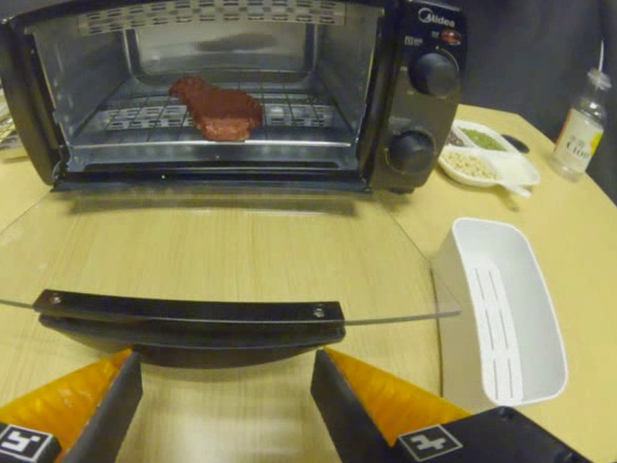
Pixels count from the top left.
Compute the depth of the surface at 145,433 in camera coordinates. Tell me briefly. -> Roughly 0.139m from the viewpoint.
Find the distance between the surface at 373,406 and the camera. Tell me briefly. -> Estimated at 0.103m.
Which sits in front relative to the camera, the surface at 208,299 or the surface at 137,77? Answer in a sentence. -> The surface at 208,299 is closest.
